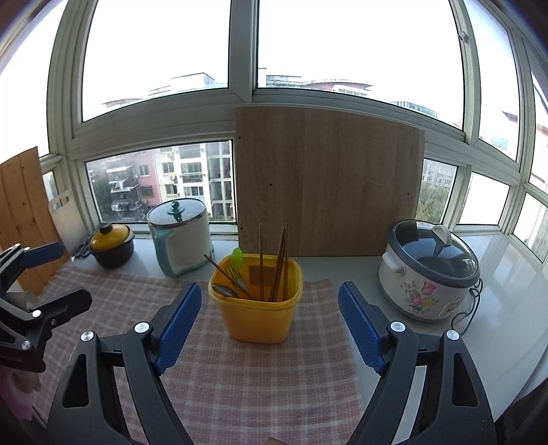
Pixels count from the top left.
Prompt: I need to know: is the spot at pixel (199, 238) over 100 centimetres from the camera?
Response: no

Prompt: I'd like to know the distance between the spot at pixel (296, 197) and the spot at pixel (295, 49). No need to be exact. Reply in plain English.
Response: Best guess: 45 centimetres.

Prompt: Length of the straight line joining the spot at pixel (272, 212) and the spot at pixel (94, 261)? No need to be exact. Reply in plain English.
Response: Close to 63 centimetres.

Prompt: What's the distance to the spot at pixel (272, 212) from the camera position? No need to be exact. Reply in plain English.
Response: Looks like 56 centimetres.

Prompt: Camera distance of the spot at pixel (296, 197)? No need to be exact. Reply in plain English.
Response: Roughly 54 centimetres from the viewpoint.

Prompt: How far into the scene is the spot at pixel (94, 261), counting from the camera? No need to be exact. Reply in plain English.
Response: That's 53 centimetres.

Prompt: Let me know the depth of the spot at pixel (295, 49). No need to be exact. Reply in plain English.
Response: The camera is 45 centimetres from the spot at pixel (295, 49).

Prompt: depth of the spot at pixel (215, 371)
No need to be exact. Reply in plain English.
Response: That's 30 centimetres.

